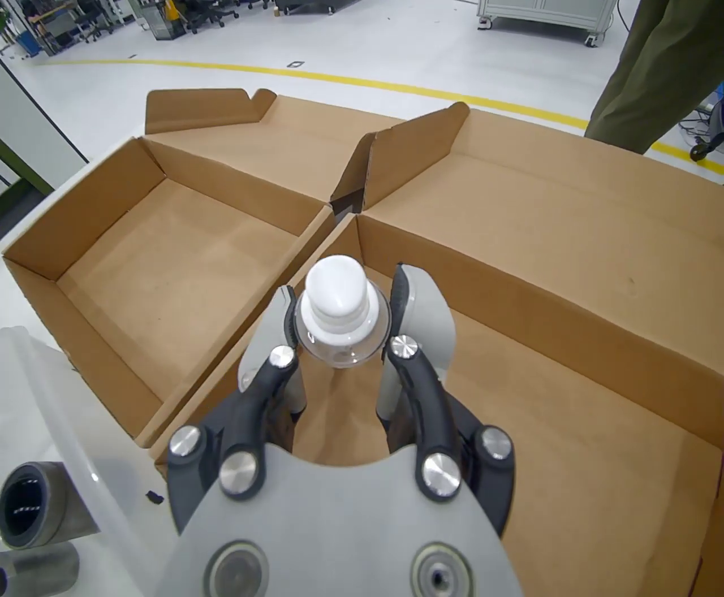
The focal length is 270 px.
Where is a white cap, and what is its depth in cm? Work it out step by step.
Location: (340, 305)
Edges: (314, 265), (360, 341)
Apparent size = sqrt((360 - 314)**2 + (341 - 265)**2) = 89 px
Real size ~ 3.0 cm
Distance = focal length * real size / apparent size = 270 * 3.0 / 89 = 9.1 cm
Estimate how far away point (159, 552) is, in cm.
11.1
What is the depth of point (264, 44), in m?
2.398
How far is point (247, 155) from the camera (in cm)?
29.8
